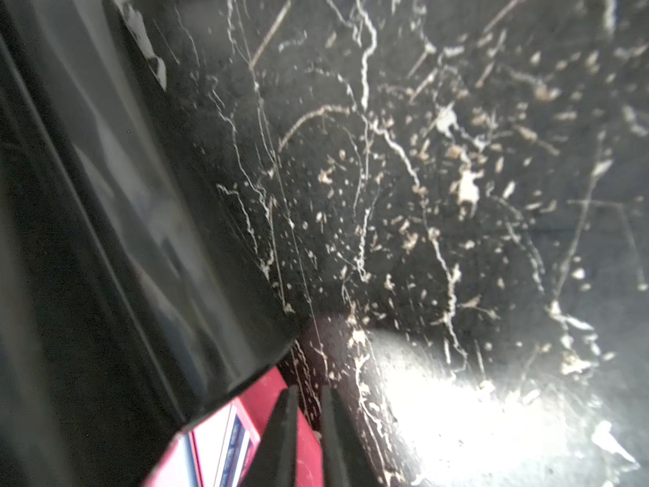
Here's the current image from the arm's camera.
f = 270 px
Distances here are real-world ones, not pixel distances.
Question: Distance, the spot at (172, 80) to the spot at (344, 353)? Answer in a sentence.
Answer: The spot at (344, 353) lies at a distance from the spot at (172, 80) of about 0.156 metres.

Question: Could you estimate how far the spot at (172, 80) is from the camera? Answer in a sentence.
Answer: The range from the camera to the spot at (172, 80) is 0.141 metres.

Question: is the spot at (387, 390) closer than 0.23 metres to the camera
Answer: Yes.

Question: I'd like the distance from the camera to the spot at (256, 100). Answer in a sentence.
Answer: The spot at (256, 100) sits 0.122 metres from the camera.

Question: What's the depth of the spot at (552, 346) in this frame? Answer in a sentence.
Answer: From the viewpoint of this photo, the spot at (552, 346) is 0.090 metres away.

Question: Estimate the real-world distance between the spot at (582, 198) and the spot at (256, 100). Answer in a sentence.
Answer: Measured point to point, the spot at (582, 198) and the spot at (256, 100) are 0.121 metres apart.

